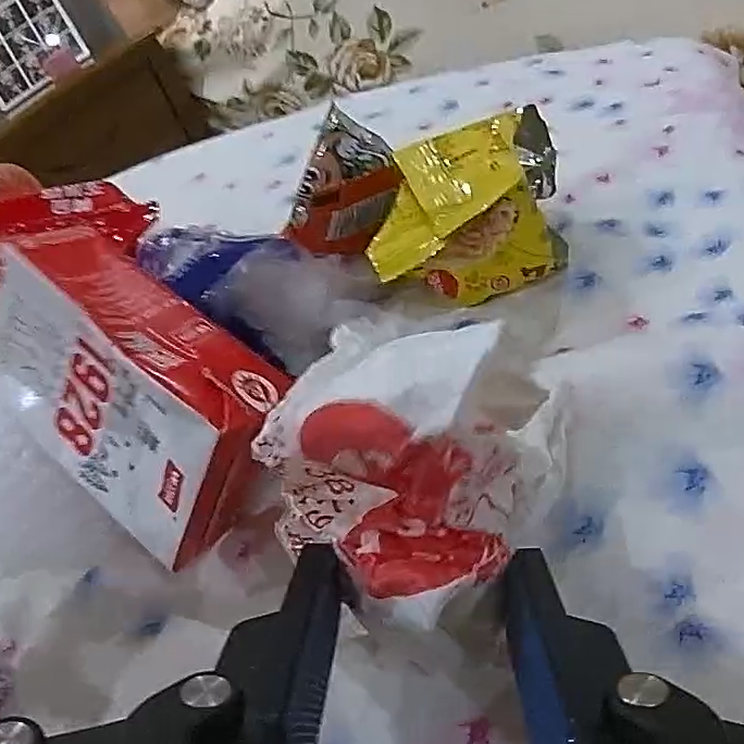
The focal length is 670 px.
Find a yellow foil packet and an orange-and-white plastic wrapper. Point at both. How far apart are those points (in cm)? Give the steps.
Yellow foil packet: at (488, 173), depth ≈ 17.3 cm
Orange-and-white plastic wrapper: at (416, 448), depth ≈ 11.3 cm
Difference in the image plane ≈ 7.1 cm
Depth difference = 17.3 − 11.3 = 6.0 cm
Total distance = √(difference in the image plane² + depth difference²) = √(7.1² + 6.0²) = 9.3 cm
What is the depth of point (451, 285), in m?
0.20
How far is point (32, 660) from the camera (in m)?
0.16
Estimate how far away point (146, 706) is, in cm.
7.3
